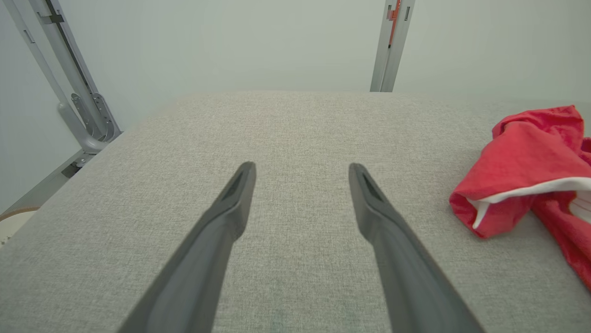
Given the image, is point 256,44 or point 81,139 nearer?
point 256,44

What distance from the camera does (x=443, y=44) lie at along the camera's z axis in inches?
26.02

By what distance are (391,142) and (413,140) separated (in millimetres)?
32

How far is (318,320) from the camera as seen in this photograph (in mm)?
164

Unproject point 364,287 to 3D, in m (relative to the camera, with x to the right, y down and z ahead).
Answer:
(0.052, 0.092, 0.177)

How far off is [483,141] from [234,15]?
0.678 metres

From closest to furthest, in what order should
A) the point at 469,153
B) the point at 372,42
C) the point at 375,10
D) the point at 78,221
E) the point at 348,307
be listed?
1. the point at 348,307
2. the point at 78,221
3. the point at 469,153
4. the point at 375,10
5. the point at 372,42

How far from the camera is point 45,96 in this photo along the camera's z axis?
65.5cm

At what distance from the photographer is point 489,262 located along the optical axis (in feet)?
0.610

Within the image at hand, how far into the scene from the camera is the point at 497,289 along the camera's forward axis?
17.3 centimetres

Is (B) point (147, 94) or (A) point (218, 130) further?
(B) point (147, 94)

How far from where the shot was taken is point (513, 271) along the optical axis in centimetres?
18.0

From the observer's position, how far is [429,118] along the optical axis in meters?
0.353

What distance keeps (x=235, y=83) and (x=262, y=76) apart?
0.320ft

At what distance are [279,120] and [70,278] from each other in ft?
0.932

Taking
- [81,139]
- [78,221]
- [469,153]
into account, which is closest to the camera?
[78,221]

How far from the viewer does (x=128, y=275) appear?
18.4 centimetres

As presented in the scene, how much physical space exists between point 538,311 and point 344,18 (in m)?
0.707

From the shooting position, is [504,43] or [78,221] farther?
[504,43]

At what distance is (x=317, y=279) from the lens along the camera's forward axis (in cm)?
18.2

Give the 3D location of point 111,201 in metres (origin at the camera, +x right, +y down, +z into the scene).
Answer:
(-0.195, 0.037, 0.240)

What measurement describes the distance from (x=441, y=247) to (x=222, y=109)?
1.191 ft

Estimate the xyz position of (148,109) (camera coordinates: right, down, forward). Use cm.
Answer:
(-54.3, -21.2, 83.1)
